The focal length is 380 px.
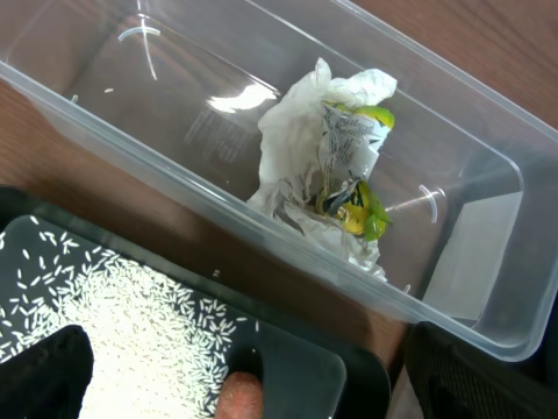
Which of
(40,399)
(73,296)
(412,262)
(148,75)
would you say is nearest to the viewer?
(40,399)

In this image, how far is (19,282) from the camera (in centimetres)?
22.2

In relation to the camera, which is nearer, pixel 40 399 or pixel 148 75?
pixel 40 399

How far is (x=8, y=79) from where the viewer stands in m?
0.16

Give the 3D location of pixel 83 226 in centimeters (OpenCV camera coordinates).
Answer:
(-12.3, 1.1, 22.6)

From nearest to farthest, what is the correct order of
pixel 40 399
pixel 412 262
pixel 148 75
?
1. pixel 40 399
2. pixel 148 75
3. pixel 412 262

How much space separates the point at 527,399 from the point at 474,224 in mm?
234

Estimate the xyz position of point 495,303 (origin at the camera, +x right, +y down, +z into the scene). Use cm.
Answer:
(12.2, 5.3, 22.4)

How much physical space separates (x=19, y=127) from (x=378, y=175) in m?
0.26

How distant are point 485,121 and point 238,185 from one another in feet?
0.53

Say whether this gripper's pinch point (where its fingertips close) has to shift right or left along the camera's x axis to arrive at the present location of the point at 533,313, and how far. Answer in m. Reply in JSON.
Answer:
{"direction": "right", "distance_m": 0.138}

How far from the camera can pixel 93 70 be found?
26.2cm

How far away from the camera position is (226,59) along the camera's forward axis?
28.8 cm

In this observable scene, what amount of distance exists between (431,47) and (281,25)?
0.578 feet

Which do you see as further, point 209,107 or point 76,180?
point 209,107

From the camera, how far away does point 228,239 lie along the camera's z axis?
264 millimetres

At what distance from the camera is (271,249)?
25.8 centimetres

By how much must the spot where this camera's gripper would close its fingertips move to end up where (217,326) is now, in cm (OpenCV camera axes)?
(-3.2, 4.4, 15.3)

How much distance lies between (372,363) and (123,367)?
0.15 metres

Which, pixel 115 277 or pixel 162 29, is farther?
pixel 162 29

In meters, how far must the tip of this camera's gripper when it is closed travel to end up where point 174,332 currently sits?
0.16

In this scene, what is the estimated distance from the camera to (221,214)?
24.7 cm

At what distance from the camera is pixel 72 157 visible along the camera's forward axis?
0.811 feet

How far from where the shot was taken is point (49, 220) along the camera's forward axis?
23.0 centimetres

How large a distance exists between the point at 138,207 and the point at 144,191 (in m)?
0.01

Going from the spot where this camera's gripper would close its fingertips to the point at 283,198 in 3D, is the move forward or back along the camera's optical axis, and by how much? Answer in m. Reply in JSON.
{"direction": "forward", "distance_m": 0.137}

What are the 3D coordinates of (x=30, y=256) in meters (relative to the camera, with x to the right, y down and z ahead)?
(-0.158, 0.030, 0.226)
